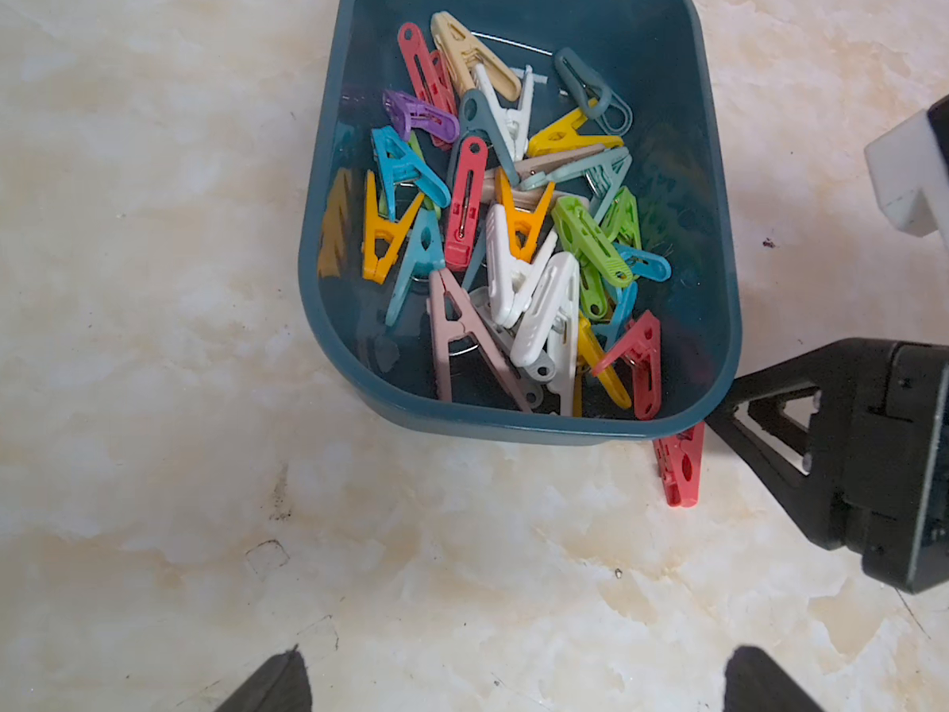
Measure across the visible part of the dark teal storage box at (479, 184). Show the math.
True span ≈ 16.0 cm
Endpoints: (310, 184), (723, 184)
Span in the image = 723 - 310 = 413 px
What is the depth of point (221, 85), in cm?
25.5
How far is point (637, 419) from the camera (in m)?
0.23
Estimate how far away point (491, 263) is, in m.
0.23
